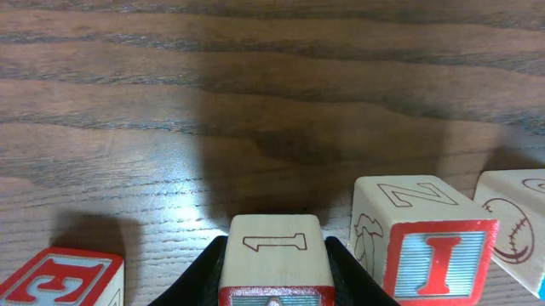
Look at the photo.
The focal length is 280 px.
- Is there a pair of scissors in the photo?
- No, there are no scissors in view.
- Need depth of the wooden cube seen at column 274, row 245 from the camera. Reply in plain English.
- The wooden cube seen at column 274, row 245 is at a depth of 8 cm.
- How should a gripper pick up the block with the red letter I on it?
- Grip two opposite sides gently.
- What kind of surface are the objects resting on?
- They are resting on a brown wooden surface with dark grain lines.
